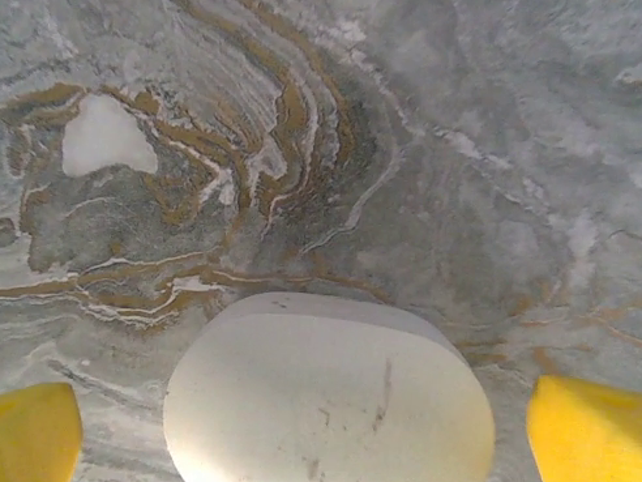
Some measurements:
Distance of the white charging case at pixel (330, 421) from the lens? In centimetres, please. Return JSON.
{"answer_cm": 9.0}
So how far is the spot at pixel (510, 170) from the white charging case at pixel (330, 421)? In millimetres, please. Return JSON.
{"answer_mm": 63}
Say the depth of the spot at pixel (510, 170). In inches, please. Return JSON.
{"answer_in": 4.3}
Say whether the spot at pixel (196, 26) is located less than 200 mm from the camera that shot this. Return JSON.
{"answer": true}
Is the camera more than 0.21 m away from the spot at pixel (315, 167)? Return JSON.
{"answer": false}
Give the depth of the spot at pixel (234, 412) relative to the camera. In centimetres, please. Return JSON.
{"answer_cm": 9.1}
